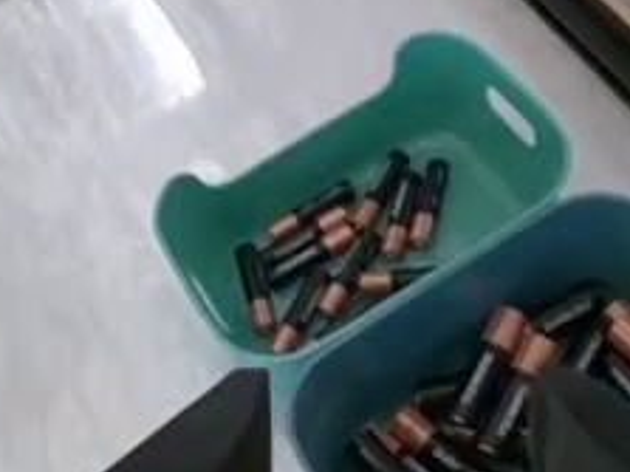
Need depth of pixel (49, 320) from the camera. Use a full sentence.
From the viewpoint of this photo, pixel (49, 320) is 42.5 cm away.
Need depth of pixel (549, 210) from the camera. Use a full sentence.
From the viewpoint of this photo, pixel (549, 210) is 33.5 cm away.
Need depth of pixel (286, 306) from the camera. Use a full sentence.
From the viewpoint of this photo, pixel (286, 306) is 40.0 cm away.
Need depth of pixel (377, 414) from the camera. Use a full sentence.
From the viewpoint of this photo, pixel (377, 414) is 35.5 cm away.
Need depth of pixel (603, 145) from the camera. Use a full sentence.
From the viewpoint of this photo, pixel (603, 145) is 41.5 cm away.
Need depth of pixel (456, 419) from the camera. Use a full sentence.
From the viewpoint of this photo, pixel (456, 419) is 33.7 cm away.
